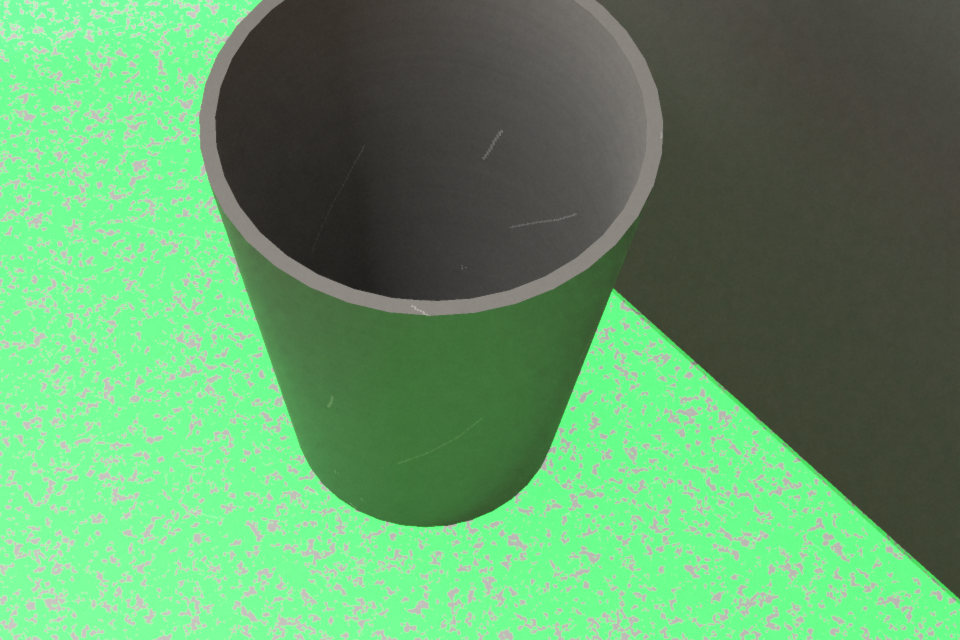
Tell which is farther away: the cup seen at (429, 209) or the point at (499, 345). The cup seen at (429, 209) is farther.
If I'm looking through this camera, how far away is the point at (377, 632)? It's 45.9 cm away.
what depth is the point at (410, 65) at I'd say 43.9 cm.
Tell me which of the point at (902, 275) and the point at (204, 96) sits nearer to the lens. I'd say the point at (204, 96).
How far away does the point at (444, 385) sit from the point where this was shot? About 40.1 cm from the camera.
Need depth of the point at (526, 136) from the camera. 44.7 cm from the camera.
